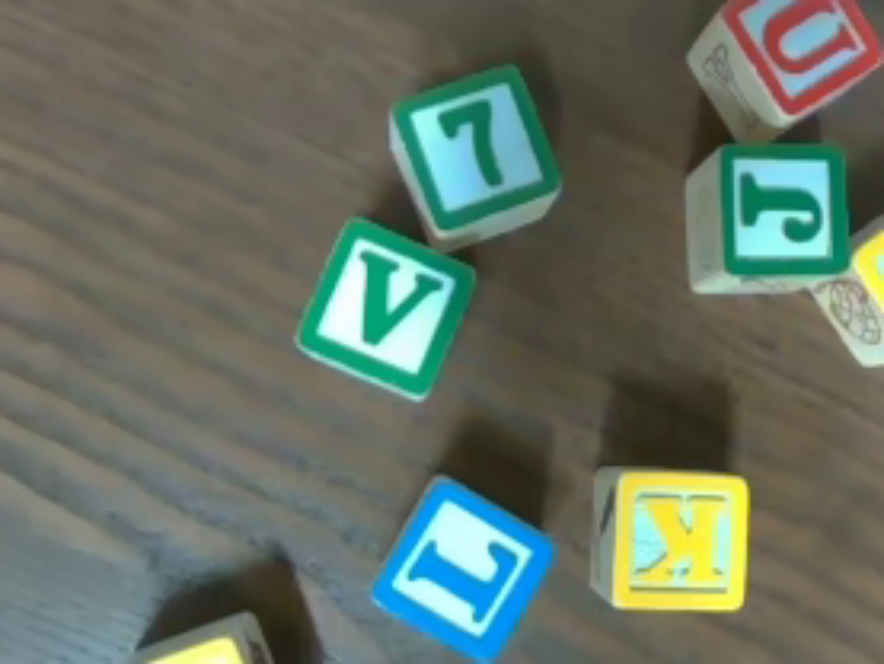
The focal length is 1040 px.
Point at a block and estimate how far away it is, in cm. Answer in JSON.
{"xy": [786, 49], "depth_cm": 23.4}
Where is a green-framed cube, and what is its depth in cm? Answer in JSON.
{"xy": [467, 138], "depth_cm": 22.2}
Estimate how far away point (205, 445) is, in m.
0.24
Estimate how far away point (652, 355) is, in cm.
25.9
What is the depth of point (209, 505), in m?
0.24
